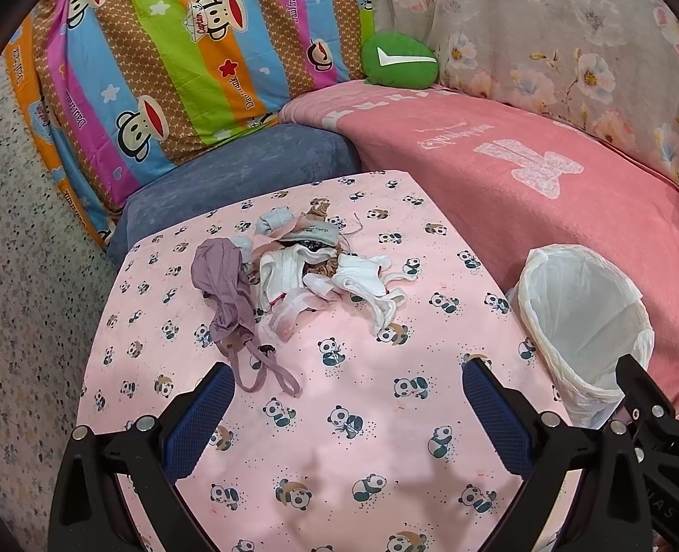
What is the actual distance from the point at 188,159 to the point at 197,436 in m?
1.026

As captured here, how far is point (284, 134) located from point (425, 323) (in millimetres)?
830

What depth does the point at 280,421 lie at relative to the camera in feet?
0.823

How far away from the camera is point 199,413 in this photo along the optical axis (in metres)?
0.079

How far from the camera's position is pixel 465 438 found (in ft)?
0.693

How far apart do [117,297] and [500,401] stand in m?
0.602

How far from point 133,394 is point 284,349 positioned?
235 mm

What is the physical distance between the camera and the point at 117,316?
1.265ft

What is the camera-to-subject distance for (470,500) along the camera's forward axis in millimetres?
169

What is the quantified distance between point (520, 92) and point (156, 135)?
4.287ft

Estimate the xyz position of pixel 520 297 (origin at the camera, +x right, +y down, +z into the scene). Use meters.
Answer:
(0.217, 0.025, 0.285)

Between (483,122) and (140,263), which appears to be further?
(483,122)

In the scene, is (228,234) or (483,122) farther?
(483,122)

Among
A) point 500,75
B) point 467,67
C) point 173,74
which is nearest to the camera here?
point 173,74

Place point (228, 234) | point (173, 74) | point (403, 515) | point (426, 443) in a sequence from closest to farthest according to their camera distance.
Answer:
point (403, 515), point (426, 443), point (228, 234), point (173, 74)

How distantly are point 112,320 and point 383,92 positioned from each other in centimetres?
111.8

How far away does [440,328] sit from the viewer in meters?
0.297

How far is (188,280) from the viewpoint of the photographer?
0.413m

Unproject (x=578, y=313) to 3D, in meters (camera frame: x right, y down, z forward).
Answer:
(0.424, 0.065, 0.359)

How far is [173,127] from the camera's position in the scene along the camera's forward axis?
0.723m

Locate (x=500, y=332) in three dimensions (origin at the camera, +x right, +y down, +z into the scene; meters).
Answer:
(0.185, 0.064, 0.278)

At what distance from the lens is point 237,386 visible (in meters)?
0.282
